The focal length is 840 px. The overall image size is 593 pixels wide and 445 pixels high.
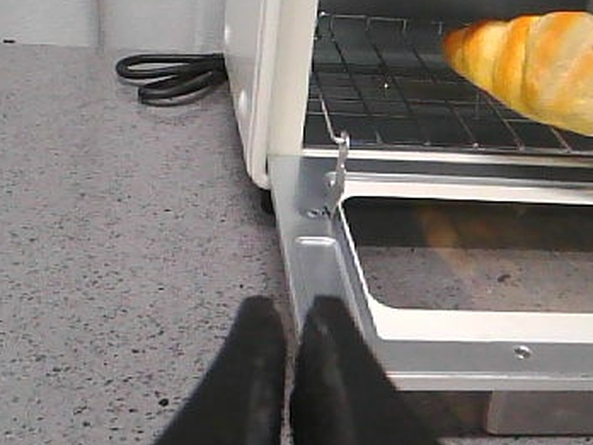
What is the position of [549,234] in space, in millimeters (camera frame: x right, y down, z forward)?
(141, 6, 475)

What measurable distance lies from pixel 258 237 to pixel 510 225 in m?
0.145

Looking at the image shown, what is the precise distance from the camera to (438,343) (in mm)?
325

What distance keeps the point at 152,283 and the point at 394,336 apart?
0.129m

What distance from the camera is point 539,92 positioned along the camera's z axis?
40.2 cm

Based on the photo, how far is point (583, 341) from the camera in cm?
33.4

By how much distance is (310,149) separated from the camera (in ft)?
1.449

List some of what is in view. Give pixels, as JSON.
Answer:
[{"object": "black power cord", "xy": [169, 74]}]

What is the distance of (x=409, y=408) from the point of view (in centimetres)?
8.7

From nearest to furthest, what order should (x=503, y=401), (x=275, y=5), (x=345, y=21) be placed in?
(x=503, y=401) → (x=275, y=5) → (x=345, y=21)

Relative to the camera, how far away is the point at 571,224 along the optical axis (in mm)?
486

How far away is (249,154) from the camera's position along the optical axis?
43.4 cm

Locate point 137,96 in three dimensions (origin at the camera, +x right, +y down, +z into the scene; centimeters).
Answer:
(-11.4, -9.0, 59.2)

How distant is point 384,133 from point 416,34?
0.130 metres

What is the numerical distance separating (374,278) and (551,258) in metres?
0.103

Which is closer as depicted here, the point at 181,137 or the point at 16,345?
the point at 16,345

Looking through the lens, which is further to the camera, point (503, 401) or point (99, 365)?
point (99, 365)

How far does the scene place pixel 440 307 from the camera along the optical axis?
405 millimetres
